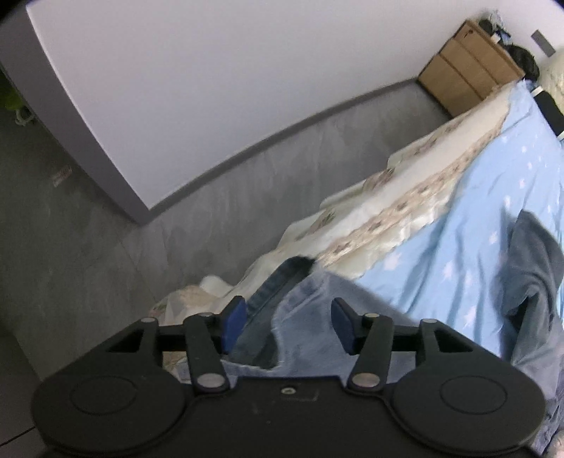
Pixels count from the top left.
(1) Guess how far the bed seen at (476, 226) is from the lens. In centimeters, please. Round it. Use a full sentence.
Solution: In camera coordinates, the bed seen at (476, 226) has a depth of 33 cm.
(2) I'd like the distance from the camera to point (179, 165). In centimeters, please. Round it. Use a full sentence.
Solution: Relative to the camera, point (179, 165) sits at a depth of 67 cm.
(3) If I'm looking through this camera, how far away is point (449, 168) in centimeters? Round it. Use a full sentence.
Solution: The z-distance from the camera to point (449, 168) is 36 cm.
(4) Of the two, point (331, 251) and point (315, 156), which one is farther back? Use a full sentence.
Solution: In terms of distance to the camera, between point (331, 251) and point (315, 156) the larger belongs to point (315, 156).
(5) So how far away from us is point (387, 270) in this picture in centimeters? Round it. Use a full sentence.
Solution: Along the camera's viewing axis, point (387, 270) is 29 cm out.
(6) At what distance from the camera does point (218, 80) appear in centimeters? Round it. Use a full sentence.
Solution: The depth of point (218, 80) is 48 cm.
